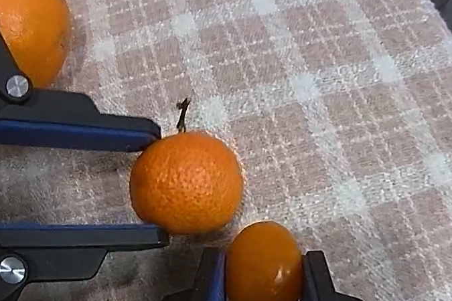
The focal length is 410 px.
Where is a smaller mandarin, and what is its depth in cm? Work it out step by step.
Position in the image: (263, 259)
Opposite edges: (225, 268), (302, 268)
Size in the image = 302 - 225 = 77 px
Real size: about 2.2 cm
Distance = focal length * real size / size in the image = 410 * 2.2 / 77 = 11.7 cm
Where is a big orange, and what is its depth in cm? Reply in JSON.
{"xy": [29, 5], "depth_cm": 13.2}
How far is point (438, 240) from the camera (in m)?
0.140
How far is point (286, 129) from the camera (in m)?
0.158
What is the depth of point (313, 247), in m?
0.141
